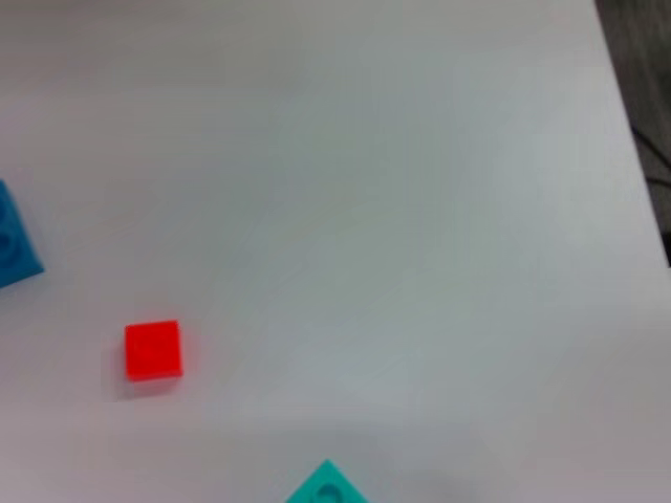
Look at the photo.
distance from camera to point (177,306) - 21cm
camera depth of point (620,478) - 21cm
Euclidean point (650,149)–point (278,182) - 126cm
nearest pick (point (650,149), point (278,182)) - Point (278,182)
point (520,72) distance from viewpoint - 27cm
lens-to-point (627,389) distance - 22cm
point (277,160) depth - 24cm
